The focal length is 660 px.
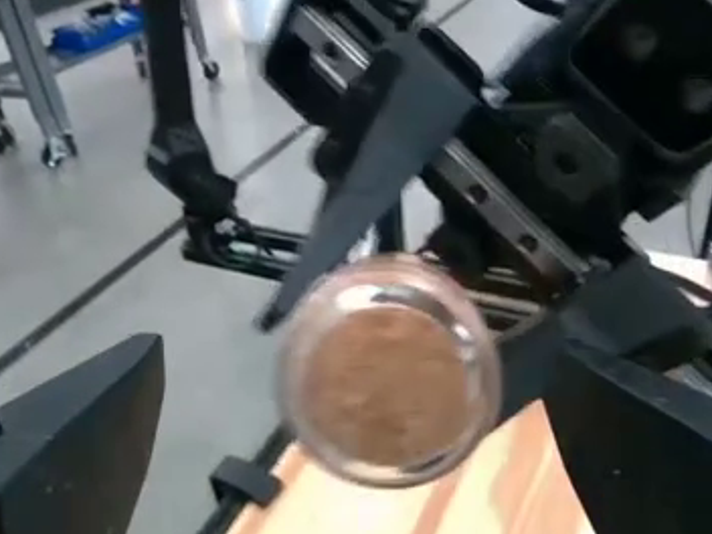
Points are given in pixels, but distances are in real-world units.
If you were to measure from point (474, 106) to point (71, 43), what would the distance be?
372.3 cm

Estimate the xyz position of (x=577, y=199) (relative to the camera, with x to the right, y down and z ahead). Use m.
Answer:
(0.060, -0.019, 0.186)

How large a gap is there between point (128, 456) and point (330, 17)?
0.149 metres

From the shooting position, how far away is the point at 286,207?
2799 millimetres

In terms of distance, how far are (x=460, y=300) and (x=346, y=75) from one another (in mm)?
110

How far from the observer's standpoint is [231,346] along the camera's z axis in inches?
80.02

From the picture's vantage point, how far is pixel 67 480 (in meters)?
0.071

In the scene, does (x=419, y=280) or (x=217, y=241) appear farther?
(x=217, y=241)

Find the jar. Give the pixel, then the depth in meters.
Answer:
(385, 379), 0.110 meters

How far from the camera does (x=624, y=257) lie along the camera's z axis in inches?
7.33

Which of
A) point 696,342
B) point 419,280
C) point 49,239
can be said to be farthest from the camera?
point 49,239

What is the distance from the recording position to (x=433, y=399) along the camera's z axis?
110 millimetres

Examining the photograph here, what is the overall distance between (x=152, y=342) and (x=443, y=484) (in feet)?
1.499

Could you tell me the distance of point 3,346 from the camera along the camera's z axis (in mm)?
2119

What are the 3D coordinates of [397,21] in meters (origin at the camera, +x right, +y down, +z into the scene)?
(0.012, -0.071, 0.189)

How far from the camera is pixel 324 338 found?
0.361ft

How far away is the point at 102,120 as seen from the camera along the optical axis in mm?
3732

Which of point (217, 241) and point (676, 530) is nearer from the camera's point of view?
point (676, 530)
